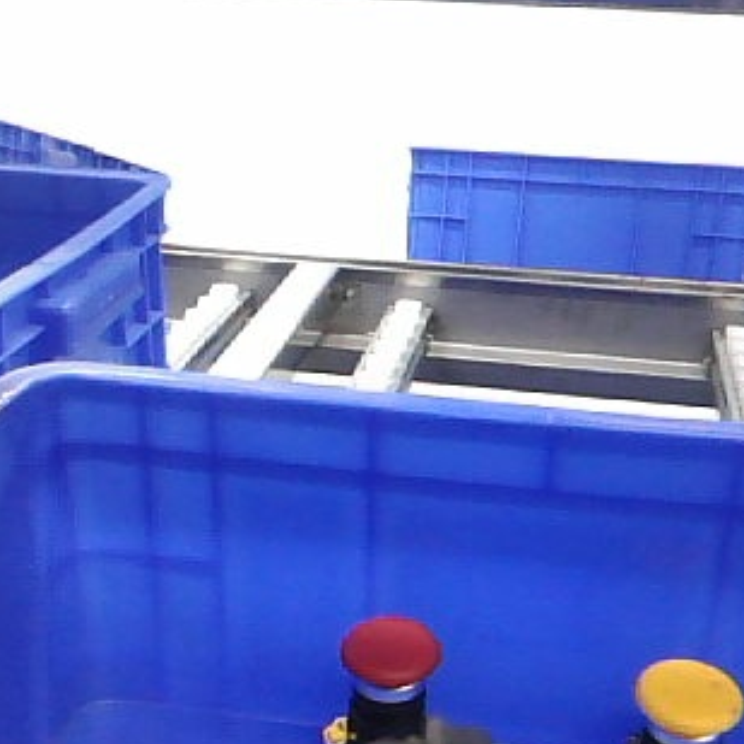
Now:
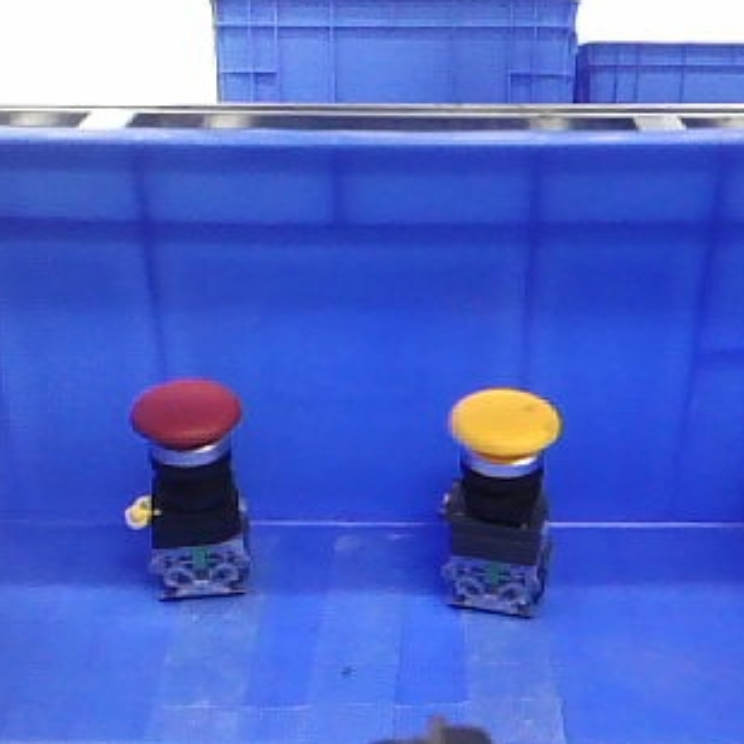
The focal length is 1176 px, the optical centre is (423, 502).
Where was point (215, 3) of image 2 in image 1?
[415, 153]
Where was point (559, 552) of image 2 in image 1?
out of view
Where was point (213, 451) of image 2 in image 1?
[410, 690]
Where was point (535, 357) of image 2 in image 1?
[722, 623]
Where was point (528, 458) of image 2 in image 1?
[710, 736]
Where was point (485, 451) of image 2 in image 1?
[668, 725]
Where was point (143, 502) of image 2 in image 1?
[340, 722]
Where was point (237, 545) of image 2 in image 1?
out of view
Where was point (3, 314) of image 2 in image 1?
[235, 536]
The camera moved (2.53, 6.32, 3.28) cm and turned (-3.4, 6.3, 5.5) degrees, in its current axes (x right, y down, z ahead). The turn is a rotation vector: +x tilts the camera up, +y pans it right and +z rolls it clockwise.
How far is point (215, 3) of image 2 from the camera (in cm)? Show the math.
Match in image 1: (415, 153)
Lens distortion: small
Corrected for the turn = (415, 153) rotated by (3.4, -6.3, -5.5) degrees = (246, 81)
Disparity in y = 81 − 3 = 78 px
Pixels from centre = 81 − 502 = -421 px
Depth = (focal length × move down − pixels from centre × move ahead) / disparity = (1176 × 6.32 − (-421) × 3.28) / 78 = (7432.32 − (-1380.88)) / 78 = 8813.2 / 78 = 113.0 cm
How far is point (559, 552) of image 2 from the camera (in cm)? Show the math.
Match in image 1: out of view, so can't triangulate
Depth ≈ 45.4 cm
